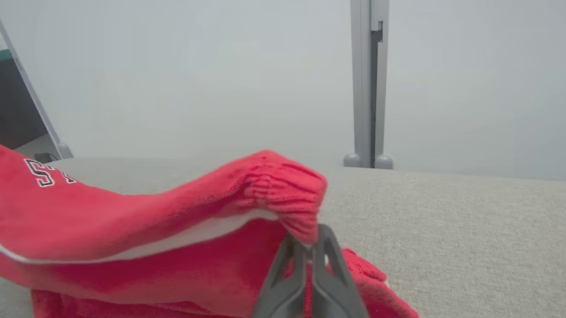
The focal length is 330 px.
(1) Checking: how far is the surface at (410,179) from my camera right now?
Solution: About 0.372 meters.
(2) Checking: how far is the surface at (131,59) from my camera right now?
Solution: About 0.890 meters.
(3) Checking: how far is the surface at (450,134) from my camera right now?
Solution: About 0.658 meters.
(4) Checking: how far is the surface at (495,18) from my camera right now?
Solution: About 0.554 meters.
(5) Checking: how far is the surface at (247,33) from my camera right now?
Solution: About 0.742 meters.
(6) Checking: how far is the surface at (348,39) from my camera right now?
Solution: About 0.667 meters.
